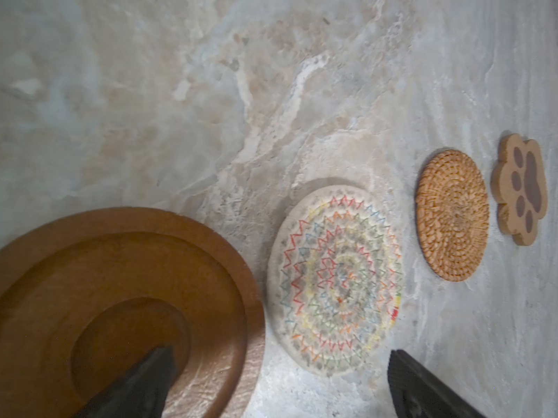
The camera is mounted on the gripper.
Q1. If I drew a straight line from the brown grooved coaster at pixel 102,289 to the spot at 273,340, how long would it be? A rough figure will do.
A1. approximately 8 cm

Q2. Is the camera closer to the brown grooved coaster at pixel 102,289 than to the spot at 477,76? Reply YES or NO.
A2. YES

Q3. Does the spot at 46,221 sit beyond the 20 cm mark from the camera? Reply YES or NO.
A3. NO

Q4. Between the spot at 24,330 and the spot at 199,325, how far is it? A rough figure will do.
A4. approximately 6 cm

Q5. the depth at the spot at 273,340? A rough figure will do.
A5. approximately 13 cm

Q6. Depth of the spot at 130,251 from the viewer? A rough figure will do.
A6. approximately 9 cm

